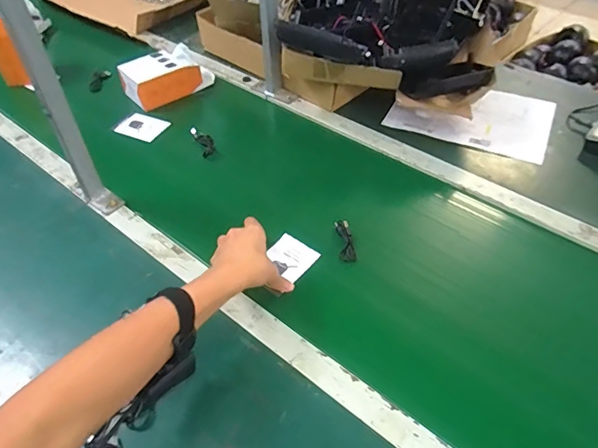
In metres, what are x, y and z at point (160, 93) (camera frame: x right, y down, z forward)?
(-0.284, -0.263, 0.949)

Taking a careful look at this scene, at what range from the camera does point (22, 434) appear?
30.5 cm

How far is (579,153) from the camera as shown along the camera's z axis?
83.1cm

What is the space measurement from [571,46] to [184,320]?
2030 millimetres

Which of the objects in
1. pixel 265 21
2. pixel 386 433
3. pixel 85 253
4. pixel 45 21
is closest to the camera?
pixel 386 433

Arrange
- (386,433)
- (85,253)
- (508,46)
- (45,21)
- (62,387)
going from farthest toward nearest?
(508,46)
(45,21)
(85,253)
(386,433)
(62,387)

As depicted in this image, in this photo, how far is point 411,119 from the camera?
35.03 inches

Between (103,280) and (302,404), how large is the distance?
33.1 centimetres

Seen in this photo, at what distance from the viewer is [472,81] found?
80.9 cm

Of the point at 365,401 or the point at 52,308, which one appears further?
the point at 52,308

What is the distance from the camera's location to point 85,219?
2.341 ft

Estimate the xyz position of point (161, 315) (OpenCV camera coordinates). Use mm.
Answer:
(-133, 89, 427)

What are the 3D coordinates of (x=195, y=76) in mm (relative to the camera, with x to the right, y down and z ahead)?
(-221, -310, 994)

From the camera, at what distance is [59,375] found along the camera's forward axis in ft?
1.149

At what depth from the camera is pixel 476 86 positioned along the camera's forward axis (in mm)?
824

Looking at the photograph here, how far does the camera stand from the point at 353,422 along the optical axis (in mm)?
495

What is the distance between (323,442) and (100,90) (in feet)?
2.857

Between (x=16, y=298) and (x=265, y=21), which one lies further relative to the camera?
(x=265, y=21)

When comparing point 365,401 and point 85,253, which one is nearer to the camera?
point 365,401

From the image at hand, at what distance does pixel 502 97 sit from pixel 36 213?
0.908 m

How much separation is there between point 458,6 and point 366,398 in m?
0.771

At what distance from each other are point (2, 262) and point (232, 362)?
381mm

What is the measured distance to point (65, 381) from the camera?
0.347 m
